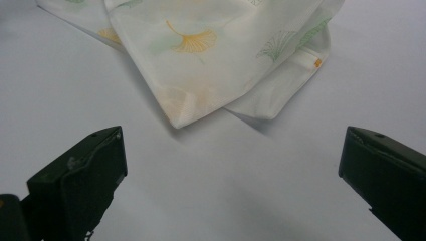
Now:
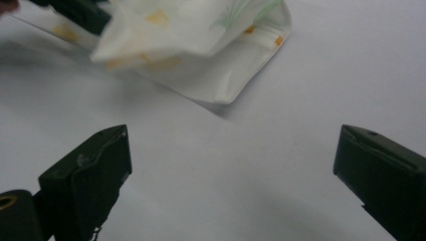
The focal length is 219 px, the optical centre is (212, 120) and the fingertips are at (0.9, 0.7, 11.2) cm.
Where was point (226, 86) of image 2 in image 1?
[269, 103]
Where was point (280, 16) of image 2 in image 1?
[320, 39]
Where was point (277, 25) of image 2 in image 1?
[317, 48]
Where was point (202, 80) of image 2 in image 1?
[245, 95]
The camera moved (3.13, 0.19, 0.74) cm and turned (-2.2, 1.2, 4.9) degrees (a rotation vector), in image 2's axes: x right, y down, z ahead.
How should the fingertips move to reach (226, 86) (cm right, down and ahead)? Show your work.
In image 1: (269, 103)
Lens distortion: small
Without the rotation = (269, 103) rotated by (2.2, -1.2, -4.9) degrees = (262, 90)
Parallax in x = 262 - 226 = 36 px
Pixels from centre = 262 - 212 = 50 px
Depth = (focal length * move right - pixels from centre * move ahead) / parallax = (219 * 3.13 - 50 * 0.74) / 36 = (685.47 - 37) / 36 = 648.47 / 36 = 18.0 cm
Right of the camera = (x - centre x) * depth / focal length = (226 - 212) * 18.0 / 219 = 1.2 cm
Down from the camera = (y - centre y) * depth / focal length = (86 - 120) * 18.0 / 219 = -2.8 cm
Offset = (right, down, depth) - fingertips = (1.2, -2.8, 18.0) - (0.9, 0.7, 11.2) = (0.3, -3.5, 6.8) cm
Would closing now pinch that exact spot? no
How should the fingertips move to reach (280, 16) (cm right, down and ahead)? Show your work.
In image 1: (320, 39)
Lens distortion: small
Without the rotation = (320, 39) rotated by (2.2, -1.2, -4.9) degrees = (308, 21)
Parallax in x = 308 - 280 = 28 px
Pixels from centre = 308 - 212 = 96 px
Depth = (focal length * move right - pixels from centre * move ahead) / parallax = (219 * 3.13 - 96 * 0.74) / 28 = (685.47 - 71.04) / 28 = 614.43 / 28 = 21.9 cm
Right of the camera = (x - centre x) * depth / focal length = (280 - 212) * 21.9 / 219 = 6.8 cm
Down from the camera = (y - centre y) * depth / focal length = (16 - 120) * 21.9 / 219 = -10.4 cm
Offset = (right, down, depth) - fingertips = (6.8, -10.4, 21.9) - (0.9, 0.7, 11.2) = (5.9, -11.1, 10.7) cm
Would closing now pinch that exact spot? no
